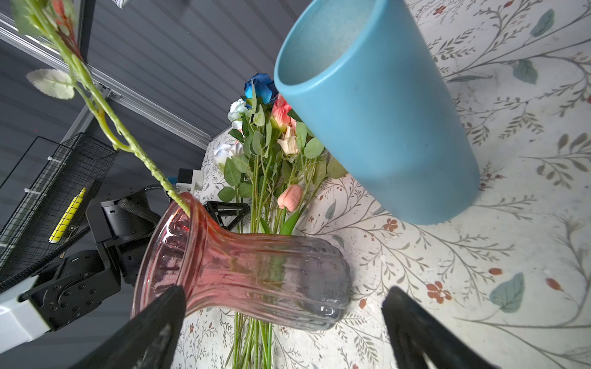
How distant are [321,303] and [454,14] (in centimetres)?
41.0

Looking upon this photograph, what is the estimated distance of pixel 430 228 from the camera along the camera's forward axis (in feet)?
0.746

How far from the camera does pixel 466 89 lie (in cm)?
25.3

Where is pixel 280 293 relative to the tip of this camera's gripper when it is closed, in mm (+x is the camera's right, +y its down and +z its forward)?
(-6, 48, 101)

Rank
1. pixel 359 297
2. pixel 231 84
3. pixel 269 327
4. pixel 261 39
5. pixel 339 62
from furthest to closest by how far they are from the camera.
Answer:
pixel 231 84
pixel 261 39
pixel 269 327
pixel 359 297
pixel 339 62

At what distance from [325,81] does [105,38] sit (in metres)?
0.787

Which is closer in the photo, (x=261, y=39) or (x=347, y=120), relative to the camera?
(x=347, y=120)

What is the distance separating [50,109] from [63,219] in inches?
14.84

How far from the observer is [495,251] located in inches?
7.35

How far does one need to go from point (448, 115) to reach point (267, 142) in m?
0.291

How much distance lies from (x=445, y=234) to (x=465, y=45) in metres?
0.237

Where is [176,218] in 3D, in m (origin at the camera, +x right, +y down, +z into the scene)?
(-0.095, 0.030, 0.179)

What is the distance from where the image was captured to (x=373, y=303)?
0.240 meters

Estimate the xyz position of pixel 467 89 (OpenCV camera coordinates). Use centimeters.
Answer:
(22.1, -10.4, 25.2)

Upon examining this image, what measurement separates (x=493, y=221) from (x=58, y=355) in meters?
0.948

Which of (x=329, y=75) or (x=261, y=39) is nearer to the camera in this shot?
(x=329, y=75)

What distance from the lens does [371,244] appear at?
266mm

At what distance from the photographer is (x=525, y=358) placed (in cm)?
15.6

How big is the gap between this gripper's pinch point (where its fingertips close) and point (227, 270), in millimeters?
79

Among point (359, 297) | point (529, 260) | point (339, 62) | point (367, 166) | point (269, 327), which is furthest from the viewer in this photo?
point (269, 327)

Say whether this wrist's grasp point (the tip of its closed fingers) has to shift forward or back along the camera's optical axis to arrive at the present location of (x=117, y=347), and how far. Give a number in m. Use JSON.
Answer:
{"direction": "back", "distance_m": 0.035}

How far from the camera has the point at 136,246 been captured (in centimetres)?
29.4

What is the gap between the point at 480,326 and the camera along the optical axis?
0.581 feet

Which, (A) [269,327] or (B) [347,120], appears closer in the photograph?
(B) [347,120]

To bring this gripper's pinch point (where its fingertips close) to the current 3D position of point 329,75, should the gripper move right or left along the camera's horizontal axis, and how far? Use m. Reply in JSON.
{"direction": "right", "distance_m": 0.019}

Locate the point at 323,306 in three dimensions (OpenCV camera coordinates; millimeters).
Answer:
(40, 126, 223)

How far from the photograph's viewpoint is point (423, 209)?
0.641 feet
